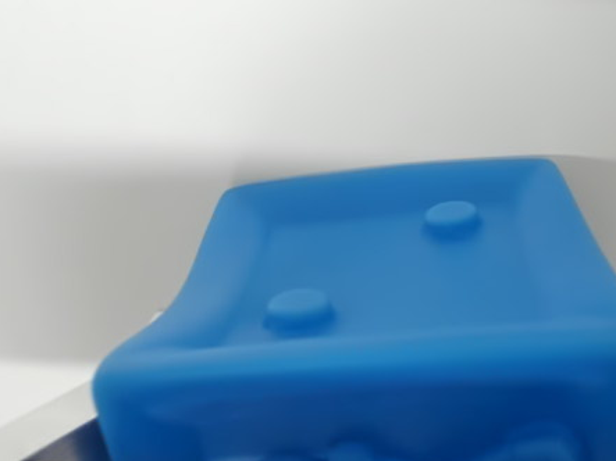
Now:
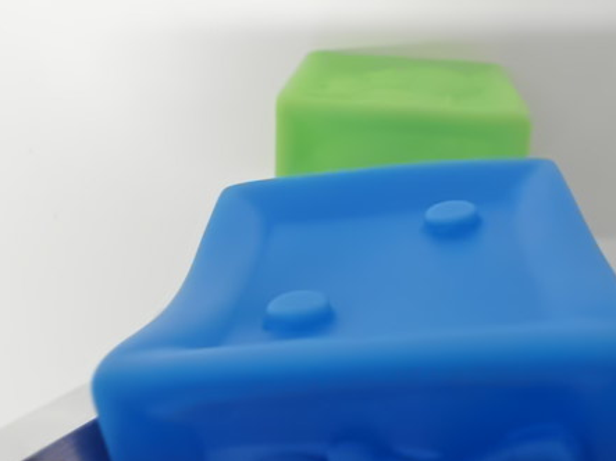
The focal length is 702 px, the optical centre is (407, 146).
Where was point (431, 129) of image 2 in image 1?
out of view
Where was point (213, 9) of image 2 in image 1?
out of view
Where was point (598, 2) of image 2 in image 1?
out of view
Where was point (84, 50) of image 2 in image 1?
out of view
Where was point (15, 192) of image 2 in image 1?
out of view
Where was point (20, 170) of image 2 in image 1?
out of view
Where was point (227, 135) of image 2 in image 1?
out of view
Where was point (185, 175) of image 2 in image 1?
out of view
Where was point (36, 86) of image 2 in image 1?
out of view
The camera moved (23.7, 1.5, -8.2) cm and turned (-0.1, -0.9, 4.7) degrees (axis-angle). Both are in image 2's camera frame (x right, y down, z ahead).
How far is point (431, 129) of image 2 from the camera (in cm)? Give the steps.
In image 1: out of view, so can't triangulate
Depth by eye: about 14.3 cm
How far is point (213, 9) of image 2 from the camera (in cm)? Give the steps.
In image 1: out of view, so can't triangulate
Depth by eye: about 18.7 cm
